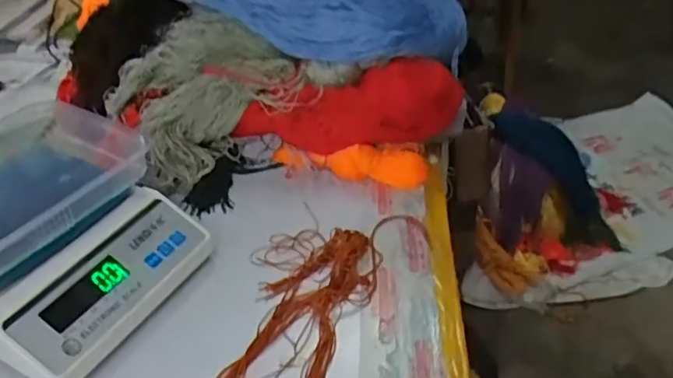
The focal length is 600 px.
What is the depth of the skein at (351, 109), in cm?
67.6
